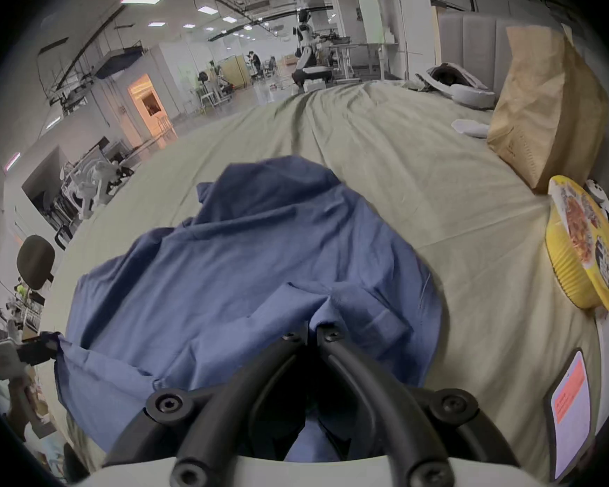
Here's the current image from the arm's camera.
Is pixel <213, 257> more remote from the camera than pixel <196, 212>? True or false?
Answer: false
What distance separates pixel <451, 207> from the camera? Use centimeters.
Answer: around 17.2 cm
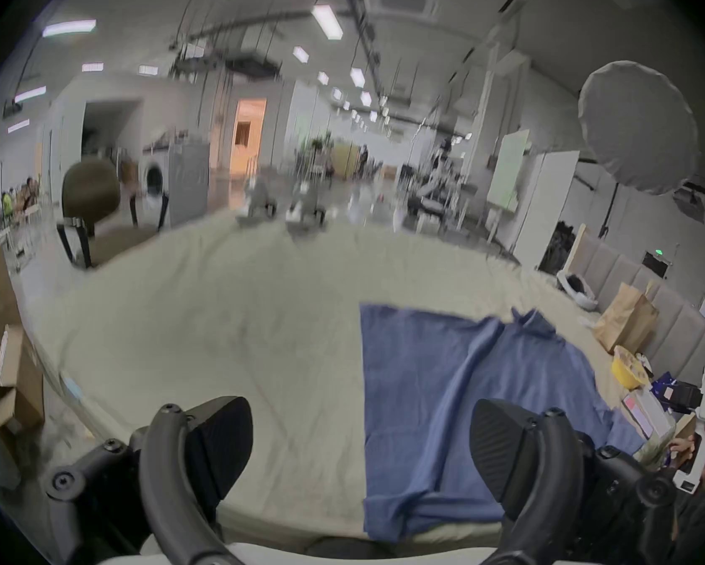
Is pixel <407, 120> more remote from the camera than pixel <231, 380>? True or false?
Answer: true
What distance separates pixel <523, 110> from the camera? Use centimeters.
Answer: around 403.6 cm
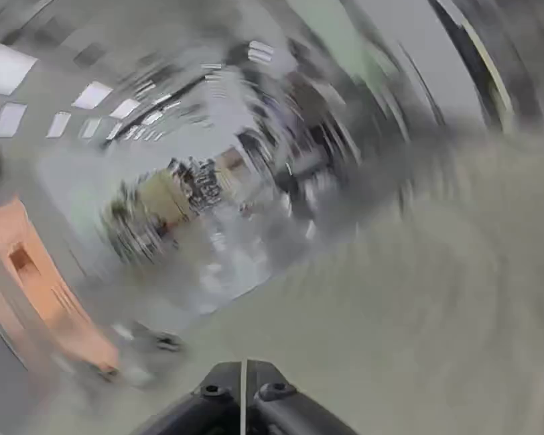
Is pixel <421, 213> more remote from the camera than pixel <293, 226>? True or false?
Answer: false
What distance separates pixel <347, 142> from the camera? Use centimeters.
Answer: around 471.5 cm
